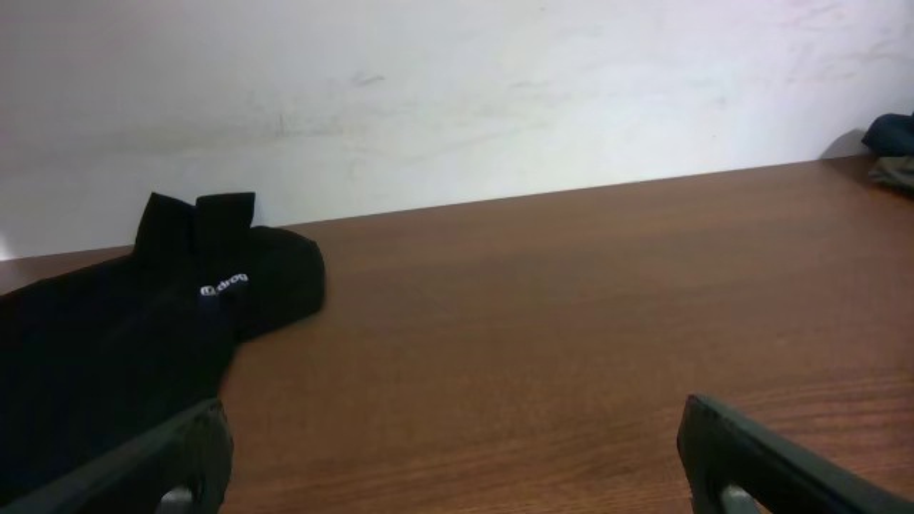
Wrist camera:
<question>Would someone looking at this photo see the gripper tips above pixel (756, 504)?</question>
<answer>Yes.</answer>
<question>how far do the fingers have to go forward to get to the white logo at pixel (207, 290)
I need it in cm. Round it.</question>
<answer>32 cm along the approach axis.</answer>
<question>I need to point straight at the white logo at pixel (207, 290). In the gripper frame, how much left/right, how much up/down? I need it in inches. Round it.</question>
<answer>Shift 10 in to the left and 6 in down.</answer>
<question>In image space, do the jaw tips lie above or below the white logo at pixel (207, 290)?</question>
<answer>In the frame, the jaw tips are below the white logo at pixel (207, 290).</answer>
